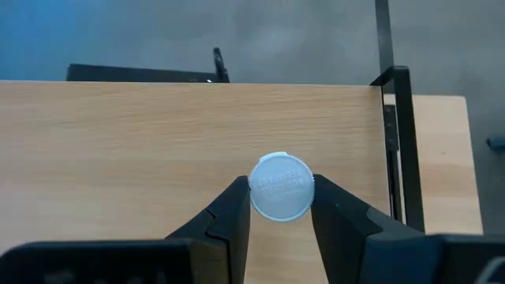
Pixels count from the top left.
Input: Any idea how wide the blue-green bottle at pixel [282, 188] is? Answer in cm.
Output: About 2.4 centimeters.
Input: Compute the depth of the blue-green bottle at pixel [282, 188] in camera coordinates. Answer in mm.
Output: About 96 millimeters.
